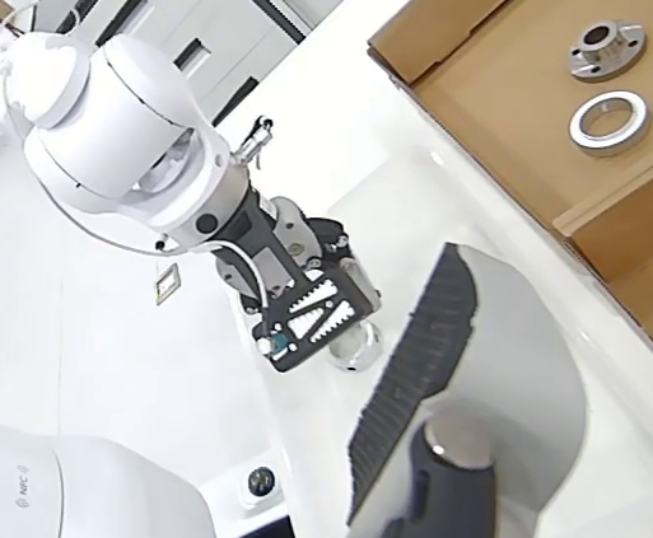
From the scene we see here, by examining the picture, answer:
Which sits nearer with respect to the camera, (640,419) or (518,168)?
(640,419)

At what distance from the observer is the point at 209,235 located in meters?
0.410

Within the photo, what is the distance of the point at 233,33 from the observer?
0.997 metres

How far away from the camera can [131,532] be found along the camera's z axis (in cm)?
50.1

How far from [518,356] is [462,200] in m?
0.503

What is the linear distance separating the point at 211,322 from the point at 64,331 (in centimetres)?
109.5

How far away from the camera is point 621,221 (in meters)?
0.433

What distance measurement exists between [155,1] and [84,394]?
6.081 ft

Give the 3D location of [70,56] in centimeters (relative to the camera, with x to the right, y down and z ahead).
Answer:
(-15.3, -12.8, 34.0)

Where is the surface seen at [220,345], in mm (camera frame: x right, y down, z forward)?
(-356, 250, 1946)

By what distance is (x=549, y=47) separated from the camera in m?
0.604

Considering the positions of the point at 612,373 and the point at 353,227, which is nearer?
the point at 612,373

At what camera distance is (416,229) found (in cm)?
59.6

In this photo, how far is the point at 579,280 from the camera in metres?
0.486

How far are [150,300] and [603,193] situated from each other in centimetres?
211.2

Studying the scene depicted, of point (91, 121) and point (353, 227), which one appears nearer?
point (91, 121)

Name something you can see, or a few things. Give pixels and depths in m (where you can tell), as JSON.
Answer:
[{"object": "flat ring", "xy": [612, 121]}, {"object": "flanged hub", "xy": [606, 43], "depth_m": 0.541}]

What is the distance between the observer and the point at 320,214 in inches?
27.50
